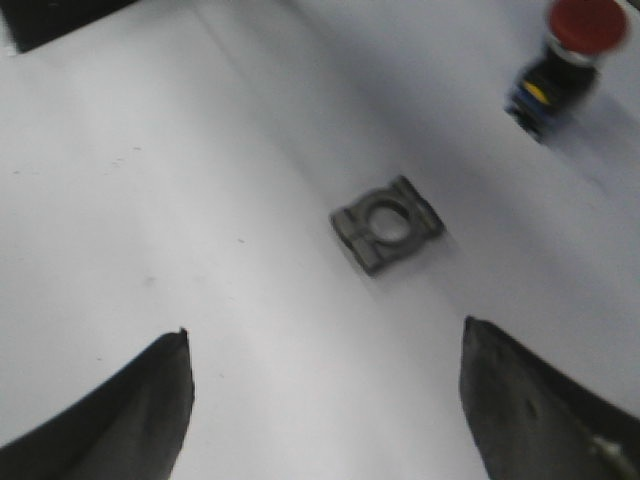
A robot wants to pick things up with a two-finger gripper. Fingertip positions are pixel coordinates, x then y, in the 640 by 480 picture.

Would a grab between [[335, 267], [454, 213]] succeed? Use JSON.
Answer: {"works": true}

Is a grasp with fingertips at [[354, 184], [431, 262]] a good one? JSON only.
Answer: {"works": true}

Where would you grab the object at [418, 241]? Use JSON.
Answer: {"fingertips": [[332, 260], [437, 194]]}

